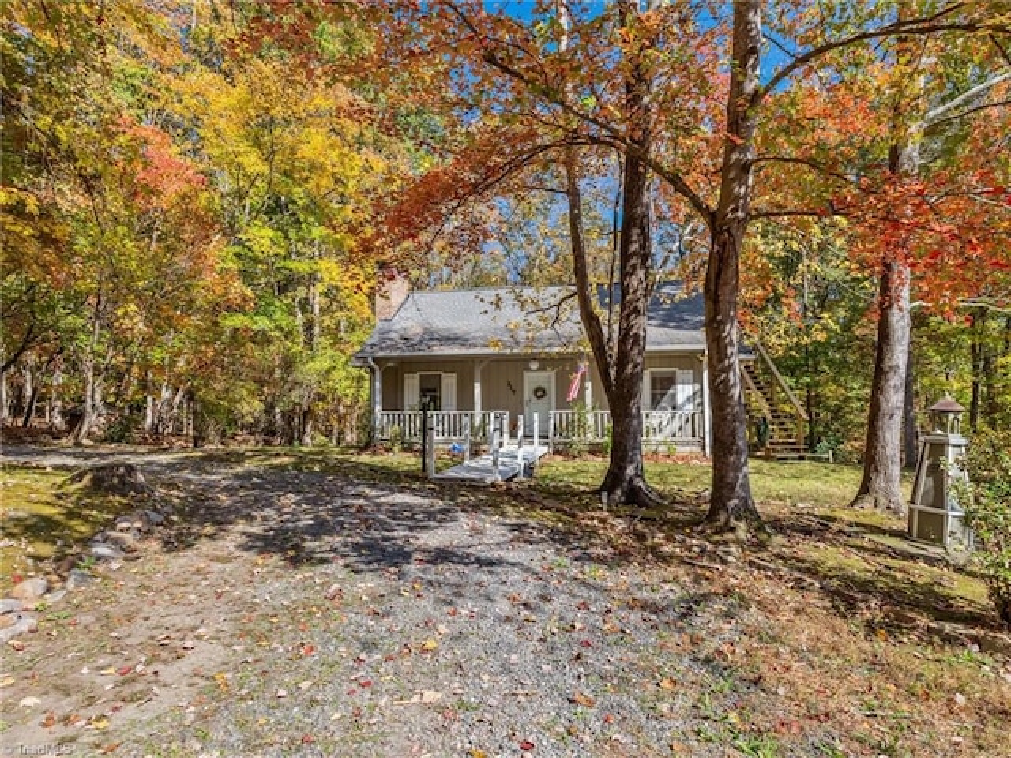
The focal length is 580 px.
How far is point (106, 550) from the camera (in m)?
5.180
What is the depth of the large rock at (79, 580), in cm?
464.1
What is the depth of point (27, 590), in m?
4.301
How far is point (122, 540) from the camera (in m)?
5.461
